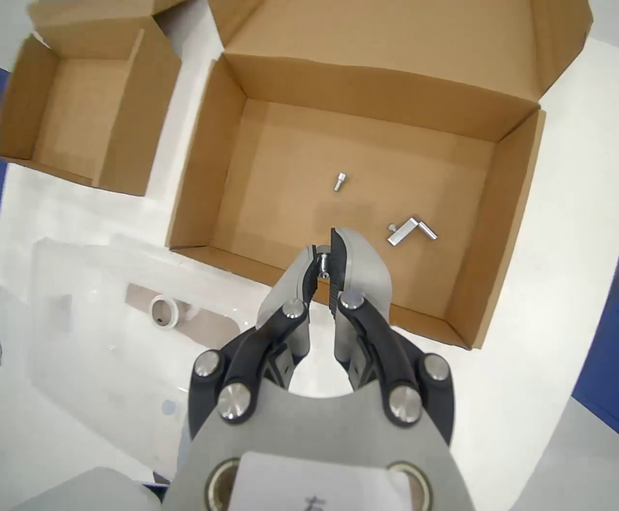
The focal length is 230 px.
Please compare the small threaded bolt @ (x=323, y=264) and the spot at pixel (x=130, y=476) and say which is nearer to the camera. small threaded bolt @ (x=323, y=264)
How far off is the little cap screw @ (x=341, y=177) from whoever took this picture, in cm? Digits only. 26.3
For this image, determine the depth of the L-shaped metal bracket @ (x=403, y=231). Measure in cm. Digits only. 23.7
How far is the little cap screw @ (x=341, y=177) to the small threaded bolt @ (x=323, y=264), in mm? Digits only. 165
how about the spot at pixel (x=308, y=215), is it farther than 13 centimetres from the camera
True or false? true
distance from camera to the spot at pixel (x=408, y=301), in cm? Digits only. 25.5
